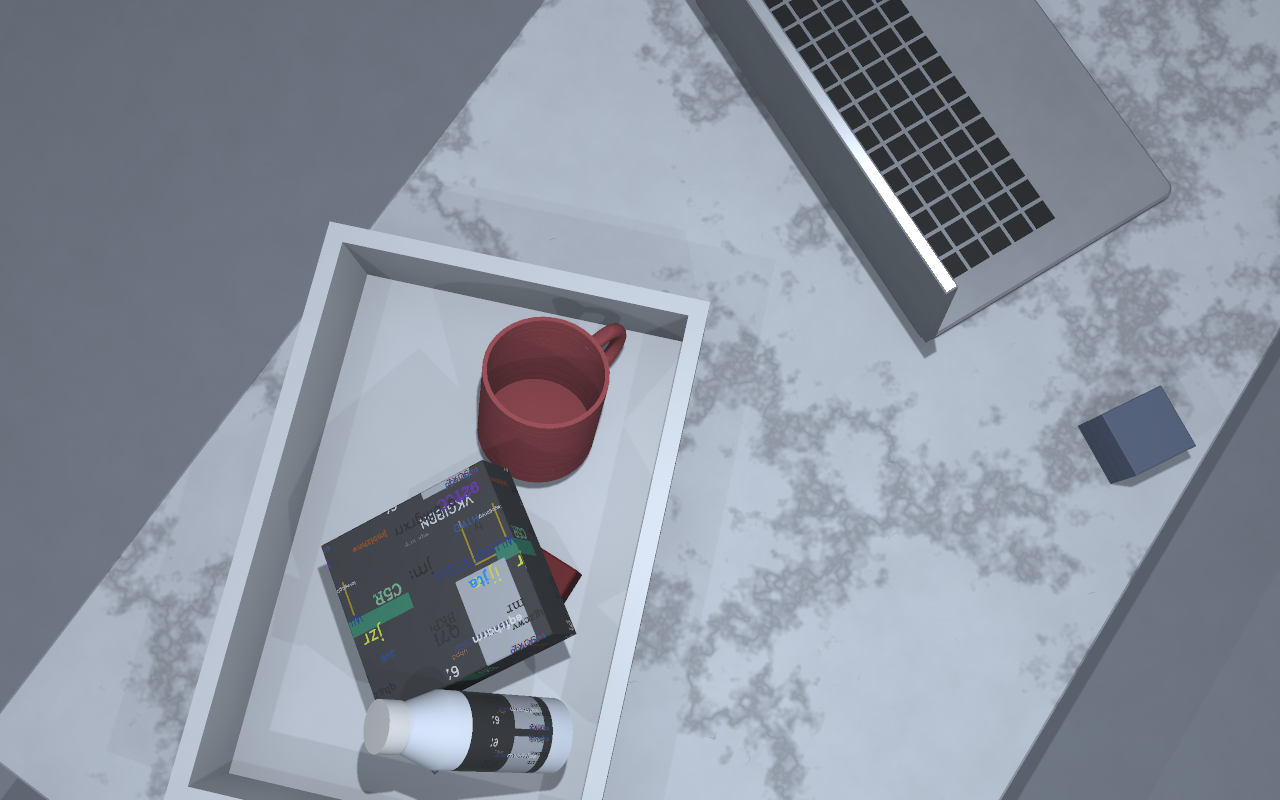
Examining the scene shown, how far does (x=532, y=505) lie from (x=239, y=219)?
110.3cm

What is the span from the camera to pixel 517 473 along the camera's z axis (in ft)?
2.593

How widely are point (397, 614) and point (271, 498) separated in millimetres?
121

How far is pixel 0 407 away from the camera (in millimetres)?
1681

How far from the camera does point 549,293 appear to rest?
0.796m

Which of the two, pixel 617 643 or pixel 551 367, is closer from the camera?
pixel 617 643

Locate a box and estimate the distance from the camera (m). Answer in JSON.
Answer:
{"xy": [447, 587], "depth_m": 0.701}

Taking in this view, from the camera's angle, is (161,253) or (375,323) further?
(161,253)

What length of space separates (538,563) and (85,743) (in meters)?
0.349

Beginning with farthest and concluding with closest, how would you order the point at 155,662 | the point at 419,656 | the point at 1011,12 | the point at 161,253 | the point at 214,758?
the point at 161,253 → the point at 1011,12 → the point at 155,662 → the point at 214,758 → the point at 419,656

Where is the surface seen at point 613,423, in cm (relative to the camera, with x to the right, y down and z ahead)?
(-1.9, 1.7, 83.2)

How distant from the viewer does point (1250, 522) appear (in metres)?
1.641

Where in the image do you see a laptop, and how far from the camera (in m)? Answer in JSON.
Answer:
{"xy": [944, 138], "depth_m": 0.864}

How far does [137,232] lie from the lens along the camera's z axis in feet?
5.682

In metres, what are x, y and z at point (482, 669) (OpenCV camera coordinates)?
(-0.092, 0.158, 0.688)

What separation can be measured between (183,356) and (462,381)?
100.9cm

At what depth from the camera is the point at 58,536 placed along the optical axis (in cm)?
164.4

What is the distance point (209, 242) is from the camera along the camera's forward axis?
1728mm

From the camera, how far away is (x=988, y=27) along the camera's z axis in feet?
2.891
